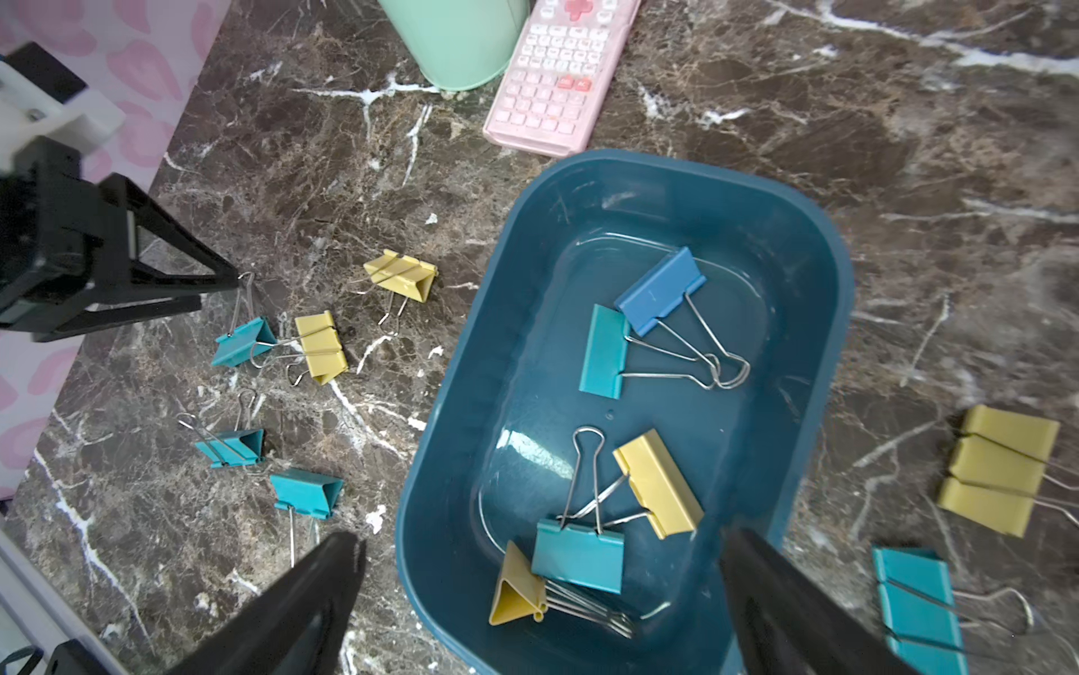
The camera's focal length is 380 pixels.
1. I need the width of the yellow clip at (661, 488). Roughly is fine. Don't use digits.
one inch
